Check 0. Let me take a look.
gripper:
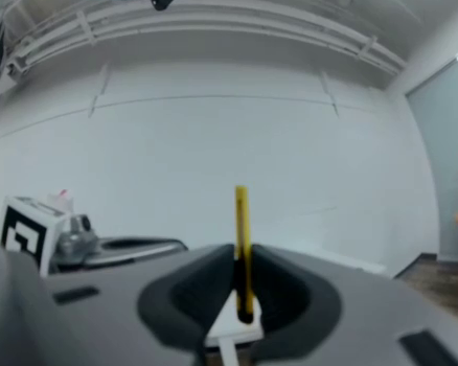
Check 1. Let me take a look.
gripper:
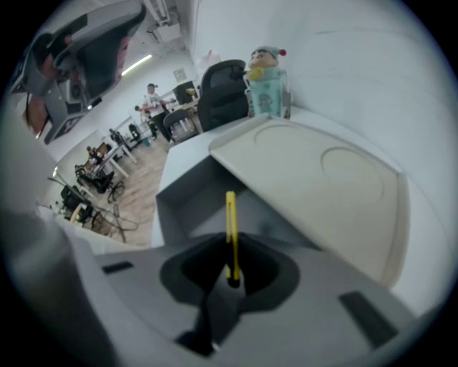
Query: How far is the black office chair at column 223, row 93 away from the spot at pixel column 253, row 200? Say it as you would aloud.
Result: thirty-six centimetres
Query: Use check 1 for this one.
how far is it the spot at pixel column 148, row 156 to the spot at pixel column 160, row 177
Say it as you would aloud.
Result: one hundred fifty-five centimetres
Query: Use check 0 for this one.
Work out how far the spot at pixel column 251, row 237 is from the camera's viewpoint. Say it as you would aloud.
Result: one hundred seven centimetres
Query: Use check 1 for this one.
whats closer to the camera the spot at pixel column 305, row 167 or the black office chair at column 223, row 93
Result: the spot at pixel column 305, row 167
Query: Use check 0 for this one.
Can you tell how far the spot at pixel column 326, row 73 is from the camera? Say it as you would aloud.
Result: one hundred forty-eight centimetres
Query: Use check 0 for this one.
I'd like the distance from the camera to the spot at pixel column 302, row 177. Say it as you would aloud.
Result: one hundred nineteen centimetres
